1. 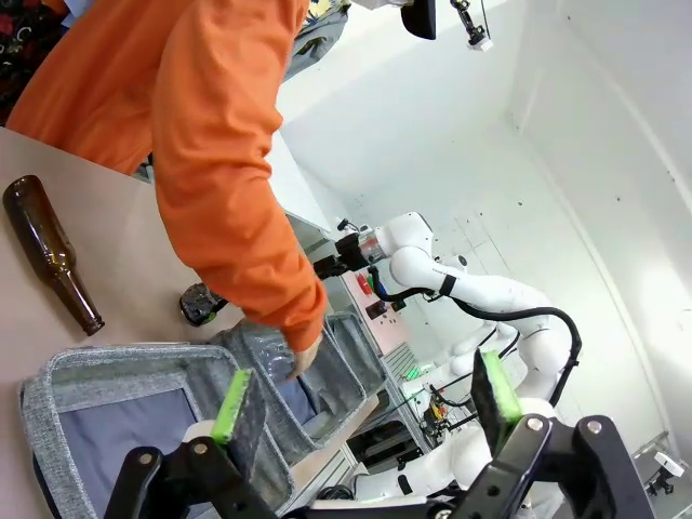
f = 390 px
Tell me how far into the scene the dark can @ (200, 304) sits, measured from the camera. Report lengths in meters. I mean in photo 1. ~0.56m.
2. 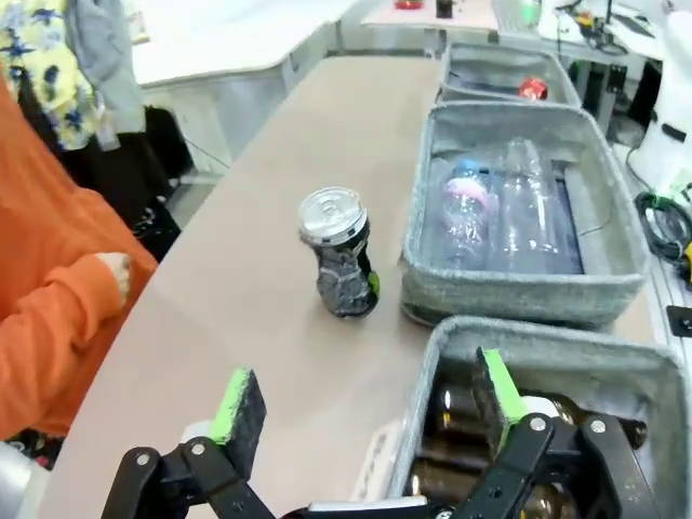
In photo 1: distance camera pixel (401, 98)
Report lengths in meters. ~2.59m.
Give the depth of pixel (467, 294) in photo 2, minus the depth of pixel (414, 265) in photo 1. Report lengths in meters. -0.58m.
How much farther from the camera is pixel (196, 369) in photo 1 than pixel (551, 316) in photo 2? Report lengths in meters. 0.19m.
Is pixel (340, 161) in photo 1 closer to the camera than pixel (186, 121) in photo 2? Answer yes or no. No.
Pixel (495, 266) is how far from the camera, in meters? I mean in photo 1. ~3.66m.
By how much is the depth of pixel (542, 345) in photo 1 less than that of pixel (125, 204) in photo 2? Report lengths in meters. 0.23m.
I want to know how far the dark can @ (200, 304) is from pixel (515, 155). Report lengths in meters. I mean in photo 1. ~3.92m.
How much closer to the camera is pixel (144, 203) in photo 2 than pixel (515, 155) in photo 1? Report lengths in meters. 2.64m.
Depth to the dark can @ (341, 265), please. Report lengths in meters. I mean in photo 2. ~0.33m.
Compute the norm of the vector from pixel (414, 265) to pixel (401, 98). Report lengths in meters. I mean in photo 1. ~2.08m.
